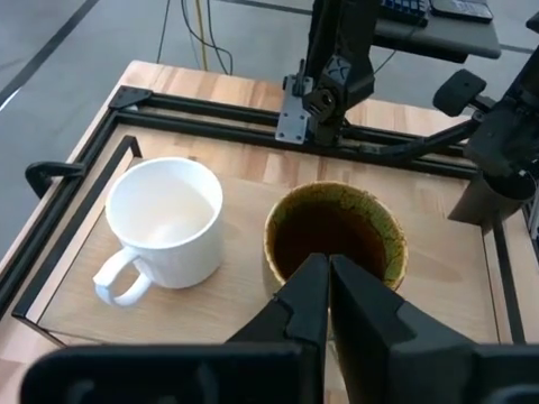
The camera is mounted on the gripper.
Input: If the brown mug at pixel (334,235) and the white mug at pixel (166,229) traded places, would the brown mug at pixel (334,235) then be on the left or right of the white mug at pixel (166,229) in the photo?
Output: left
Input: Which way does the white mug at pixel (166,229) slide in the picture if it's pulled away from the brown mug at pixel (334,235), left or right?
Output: left
